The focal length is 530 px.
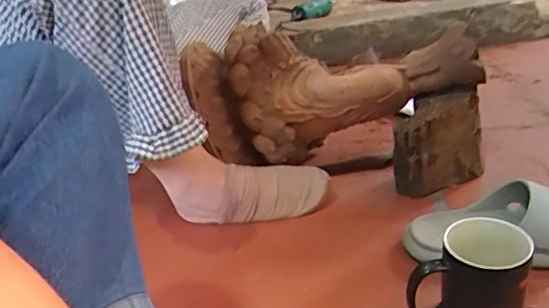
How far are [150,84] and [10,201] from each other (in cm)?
26.3

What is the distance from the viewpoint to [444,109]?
712 mm

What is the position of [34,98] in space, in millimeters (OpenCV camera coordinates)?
(-149, -35, 329)

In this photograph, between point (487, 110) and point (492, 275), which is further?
point (487, 110)

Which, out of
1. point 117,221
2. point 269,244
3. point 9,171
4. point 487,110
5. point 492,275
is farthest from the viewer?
point 487,110

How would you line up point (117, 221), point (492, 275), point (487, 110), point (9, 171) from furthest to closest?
1. point (487, 110)
2. point (492, 275)
3. point (117, 221)
4. point (9, 171)

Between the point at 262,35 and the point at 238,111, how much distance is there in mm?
110

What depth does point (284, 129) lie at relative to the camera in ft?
2.349

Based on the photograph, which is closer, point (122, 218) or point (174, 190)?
point (122, 218)

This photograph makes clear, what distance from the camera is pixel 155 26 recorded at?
559 millimetres

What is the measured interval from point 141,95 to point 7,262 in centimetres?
33.6

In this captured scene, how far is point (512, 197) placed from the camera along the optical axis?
0.642 metres

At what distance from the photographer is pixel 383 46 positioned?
4.097 feet

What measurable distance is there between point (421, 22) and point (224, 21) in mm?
431

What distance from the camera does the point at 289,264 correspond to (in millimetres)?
661

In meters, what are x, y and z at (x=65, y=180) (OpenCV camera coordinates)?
(-0.124, 0.016, 0.314)

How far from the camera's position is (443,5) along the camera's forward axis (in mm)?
1303

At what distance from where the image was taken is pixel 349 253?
66.5 centimetres

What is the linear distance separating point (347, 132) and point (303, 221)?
239 millimetres

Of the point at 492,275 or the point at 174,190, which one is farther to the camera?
the point at 174,190

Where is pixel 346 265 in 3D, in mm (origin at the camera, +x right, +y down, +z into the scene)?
(87, 135, 645)

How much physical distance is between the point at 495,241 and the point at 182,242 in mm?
398

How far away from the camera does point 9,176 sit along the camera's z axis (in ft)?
0.996
